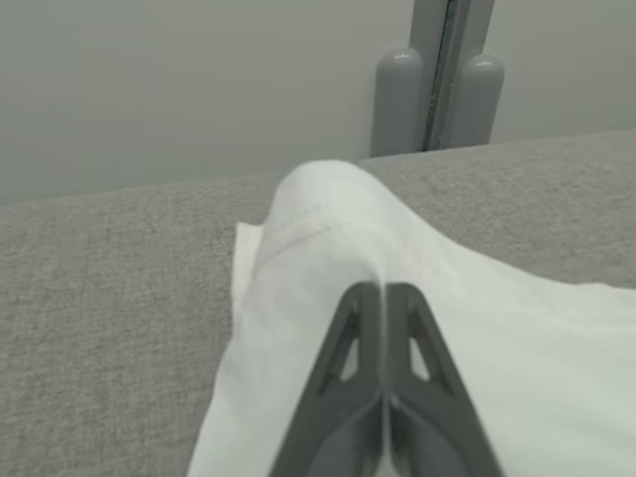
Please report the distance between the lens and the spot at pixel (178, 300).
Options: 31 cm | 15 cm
15 cm
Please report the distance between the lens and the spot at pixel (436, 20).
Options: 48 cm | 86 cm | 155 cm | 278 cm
48 cm
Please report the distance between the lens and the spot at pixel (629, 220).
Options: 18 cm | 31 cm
18 cm
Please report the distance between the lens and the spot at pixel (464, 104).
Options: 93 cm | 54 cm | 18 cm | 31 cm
54 cm
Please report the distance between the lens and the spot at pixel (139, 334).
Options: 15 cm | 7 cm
15 cm
